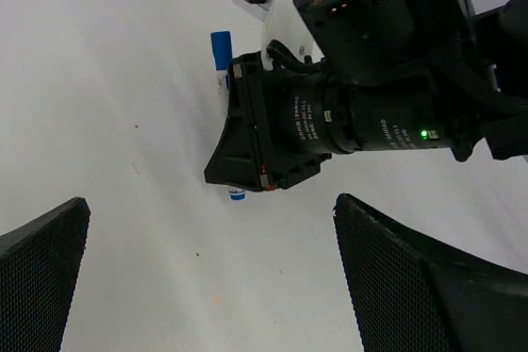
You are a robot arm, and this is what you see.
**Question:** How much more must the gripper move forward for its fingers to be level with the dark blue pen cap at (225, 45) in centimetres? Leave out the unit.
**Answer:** 21.7

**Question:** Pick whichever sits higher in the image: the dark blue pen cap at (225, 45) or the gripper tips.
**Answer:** the dark blue pen cap at (225, 45)

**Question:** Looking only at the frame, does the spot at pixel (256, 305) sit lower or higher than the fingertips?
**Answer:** lower

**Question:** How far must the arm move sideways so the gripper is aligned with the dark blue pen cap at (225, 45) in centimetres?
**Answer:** right 1.2

